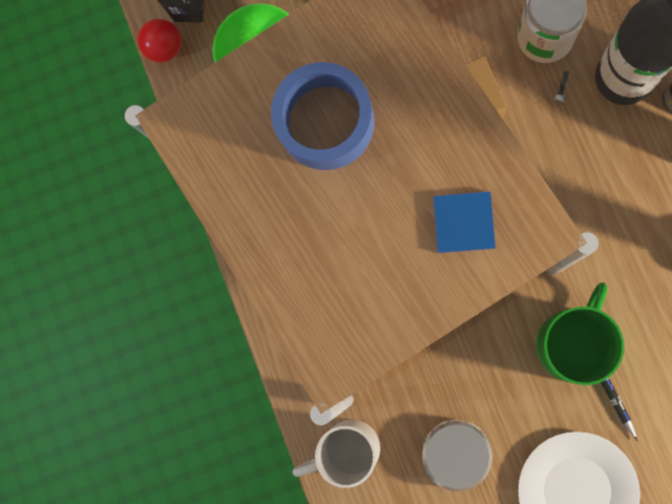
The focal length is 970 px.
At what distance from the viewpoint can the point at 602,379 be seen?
1.126 metres

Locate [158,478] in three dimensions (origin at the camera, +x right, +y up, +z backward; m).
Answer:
(-0.386, -0.491, -2.111)

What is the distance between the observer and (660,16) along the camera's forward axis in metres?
1.000

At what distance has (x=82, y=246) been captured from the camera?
7.145 ft

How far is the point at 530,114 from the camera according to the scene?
4.119ft

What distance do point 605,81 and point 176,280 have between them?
1198 millimetres

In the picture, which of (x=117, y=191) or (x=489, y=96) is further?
(x=117, y=191)

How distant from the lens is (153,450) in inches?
83.38

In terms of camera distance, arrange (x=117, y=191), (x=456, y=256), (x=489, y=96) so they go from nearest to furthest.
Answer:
(x=456, y=256), (x=489, y=96), (x=117, y=191)

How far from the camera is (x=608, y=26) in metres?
1.257

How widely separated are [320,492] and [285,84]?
1.796 ft

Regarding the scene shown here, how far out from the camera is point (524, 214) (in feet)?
3.179

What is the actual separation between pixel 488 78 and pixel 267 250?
39.2 centimetres

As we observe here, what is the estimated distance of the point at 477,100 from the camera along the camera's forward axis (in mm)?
985

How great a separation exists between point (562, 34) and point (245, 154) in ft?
1.377

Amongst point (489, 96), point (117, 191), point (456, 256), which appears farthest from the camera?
point (117, 191)

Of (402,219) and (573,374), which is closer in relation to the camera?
(402,219)

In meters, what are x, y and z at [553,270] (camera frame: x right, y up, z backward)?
(0.264, -0.022, -1.180)

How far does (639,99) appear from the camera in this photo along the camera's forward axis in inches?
48.25

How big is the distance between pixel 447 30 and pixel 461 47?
0.029m

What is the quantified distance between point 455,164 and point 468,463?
15.94 inches

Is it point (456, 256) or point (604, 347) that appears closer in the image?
point (456, 256)

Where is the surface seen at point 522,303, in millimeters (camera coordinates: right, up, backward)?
(236, -66, -1233)
